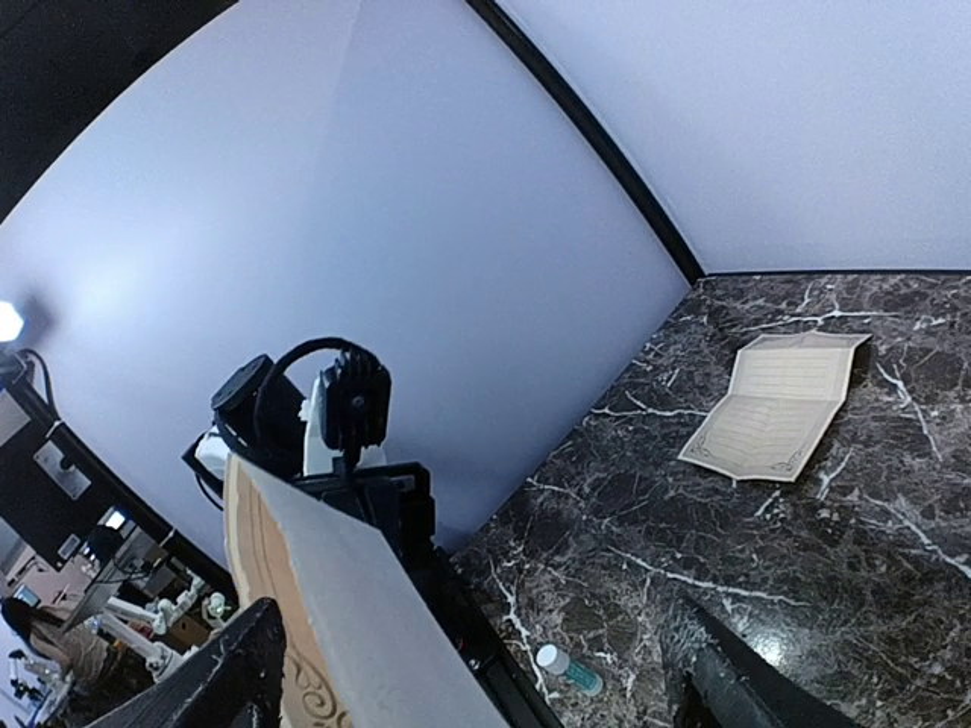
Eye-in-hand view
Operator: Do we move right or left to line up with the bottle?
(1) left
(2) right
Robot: (2) right
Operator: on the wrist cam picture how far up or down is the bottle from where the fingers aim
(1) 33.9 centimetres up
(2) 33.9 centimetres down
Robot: (2) 33.9 centimetres down
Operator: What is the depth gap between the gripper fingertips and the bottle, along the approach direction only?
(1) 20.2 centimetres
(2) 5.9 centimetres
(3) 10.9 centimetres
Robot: (1) 20.2 centimetres
